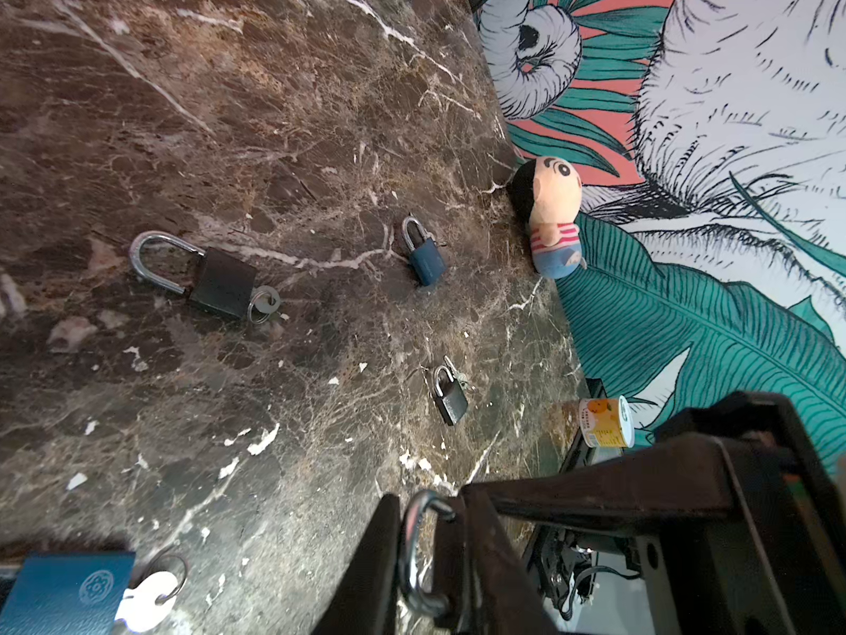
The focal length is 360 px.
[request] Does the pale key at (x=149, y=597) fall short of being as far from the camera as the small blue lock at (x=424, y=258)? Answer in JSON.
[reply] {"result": "yes"}
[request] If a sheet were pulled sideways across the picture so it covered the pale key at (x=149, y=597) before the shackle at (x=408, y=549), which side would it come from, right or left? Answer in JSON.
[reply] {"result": "left"}
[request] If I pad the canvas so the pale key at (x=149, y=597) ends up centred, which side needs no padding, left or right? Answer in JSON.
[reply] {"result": "right"}
